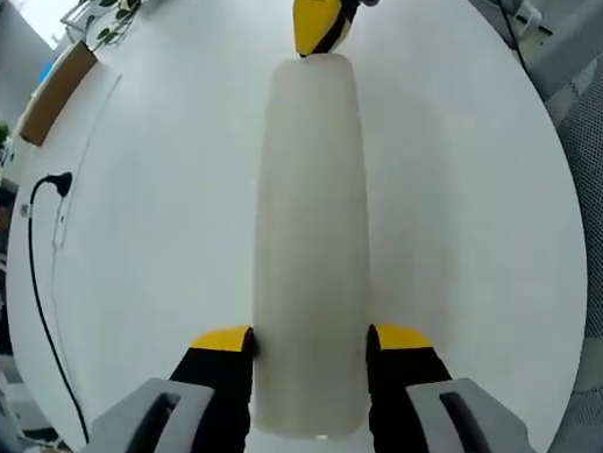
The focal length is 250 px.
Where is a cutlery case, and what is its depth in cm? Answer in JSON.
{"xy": [311, 247], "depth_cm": 10.3}
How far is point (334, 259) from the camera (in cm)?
10.3
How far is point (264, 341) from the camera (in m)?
0.096
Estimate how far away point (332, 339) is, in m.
0.093
